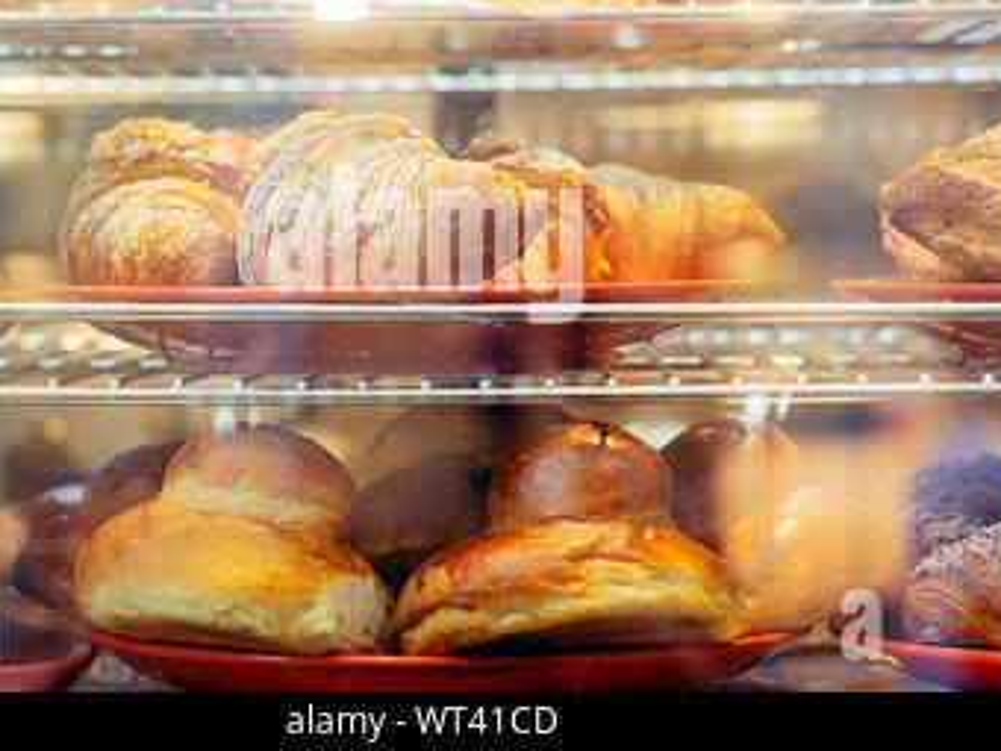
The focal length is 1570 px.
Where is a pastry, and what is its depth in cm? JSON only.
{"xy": [572, 561], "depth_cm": 57.0}
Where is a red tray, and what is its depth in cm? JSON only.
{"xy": [446, 667], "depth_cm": 57.7}
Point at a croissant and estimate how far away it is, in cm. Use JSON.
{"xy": [640, 216], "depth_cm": 67.3}
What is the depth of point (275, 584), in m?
0.583
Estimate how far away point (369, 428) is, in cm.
73.5
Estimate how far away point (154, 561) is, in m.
0.593
